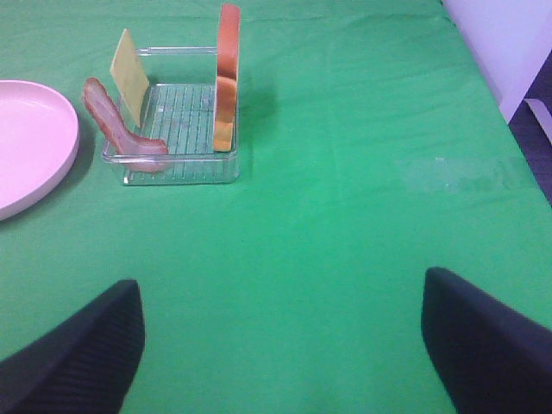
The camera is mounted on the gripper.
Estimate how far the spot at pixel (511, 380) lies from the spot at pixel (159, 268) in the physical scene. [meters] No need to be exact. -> 0.34 meters
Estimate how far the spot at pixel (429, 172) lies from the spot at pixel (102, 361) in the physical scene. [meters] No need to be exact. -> 0.43 meters
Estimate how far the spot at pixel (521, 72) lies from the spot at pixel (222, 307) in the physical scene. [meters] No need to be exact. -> 0.50 meters
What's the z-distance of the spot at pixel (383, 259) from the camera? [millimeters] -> 399 millimeters
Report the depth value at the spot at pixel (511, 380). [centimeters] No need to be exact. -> 8 centimeters
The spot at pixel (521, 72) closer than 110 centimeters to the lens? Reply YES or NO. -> YES
